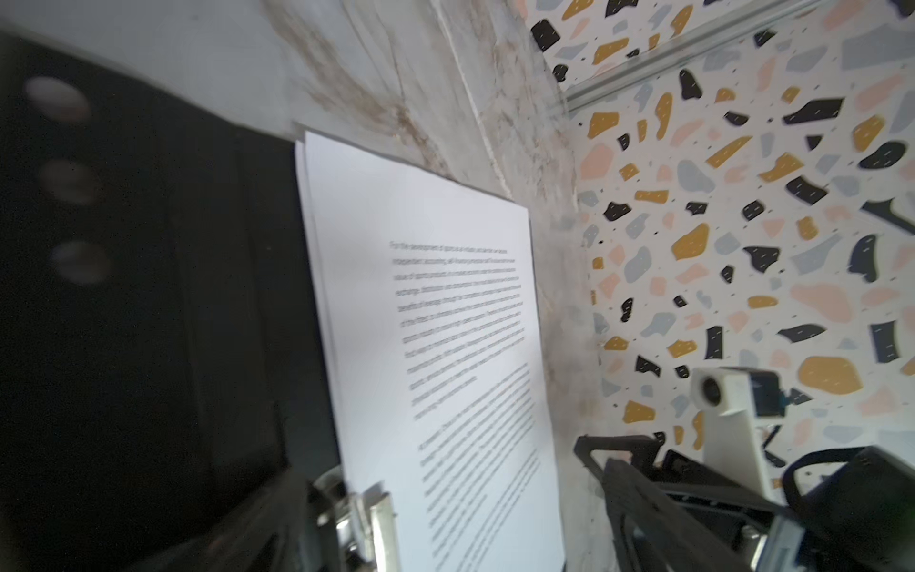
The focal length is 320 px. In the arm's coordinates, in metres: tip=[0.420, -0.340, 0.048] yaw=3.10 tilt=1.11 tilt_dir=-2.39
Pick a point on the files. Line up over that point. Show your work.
Files: pixel (446, 322)
Spot straight below the gripper: (360, 466)
Gap right in the picture ≈ 0.054 m
Gap up in the picture ≈ 0.056 m
Picture right, in the arm's axes = (cos(yaw), sin(yaw)) = (cos(3.10), sin(3.10)) = (-0.999, 0.042)
Picture up, in the arm's axes = (-sin(yaw), cos(yaw)) = (-0.042, -0.999)
Move = gap right × picture right + gap up × picture up = 0.054 × (-0.999, 0.042) + 0.056 × (-0.042, -0.999) = (-0.056, -0.054) m
Target = tip + move = (0.420, -0.340) + (-0.056, -0.054) = (0.364, -0.394) m
Distance to move = √((-0.056)² + (-0.054)²) = 0.078 m
Lined up before the move (within 0.02 m)? 0.078 ≥ 0.02, so no
